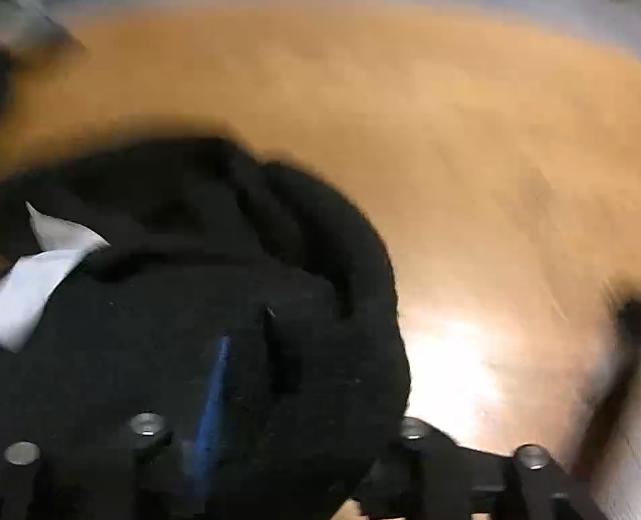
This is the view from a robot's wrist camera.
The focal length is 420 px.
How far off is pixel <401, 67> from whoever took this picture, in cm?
It's about 45.5 cm away.

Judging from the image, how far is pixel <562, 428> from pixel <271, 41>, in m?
Somewhere around 0.548 m.

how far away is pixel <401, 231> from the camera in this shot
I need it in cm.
The depth is 34.5 cm.

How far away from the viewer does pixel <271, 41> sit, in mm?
I'd estimate 509 mm.

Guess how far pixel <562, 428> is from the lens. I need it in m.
It's roughly 0.252 m from the lens.

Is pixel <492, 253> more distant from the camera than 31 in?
No.

